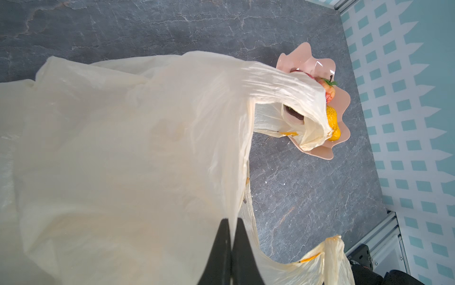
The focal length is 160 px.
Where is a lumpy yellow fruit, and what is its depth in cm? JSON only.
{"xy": [332, 119], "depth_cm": 36.9}
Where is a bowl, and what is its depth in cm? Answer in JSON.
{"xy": [299, 60], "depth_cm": 39.1}
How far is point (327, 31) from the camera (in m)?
0.545
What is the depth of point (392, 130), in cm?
54.7
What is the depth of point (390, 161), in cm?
56.3
